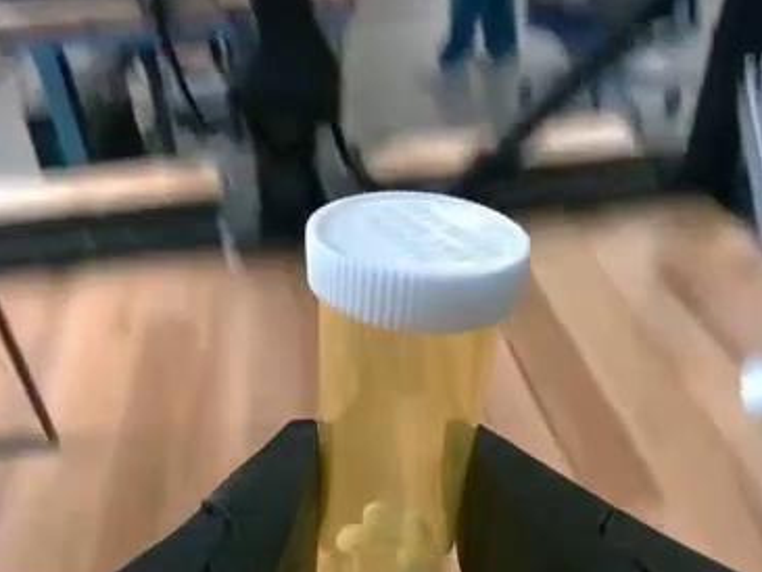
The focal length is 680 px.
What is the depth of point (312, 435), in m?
0.10
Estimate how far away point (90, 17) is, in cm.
137.8
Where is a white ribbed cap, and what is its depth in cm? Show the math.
Position in the image: (416, 255)
Edge pixels: (307, 261), (529, 261)
Apparent span = 529 − 307 = 222 px
Real span ≈ 2.6 cm
Distance = focal length × real span / apparent span = 680 × 2.6 / 222 = 8.0 cm
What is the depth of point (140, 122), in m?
2.43
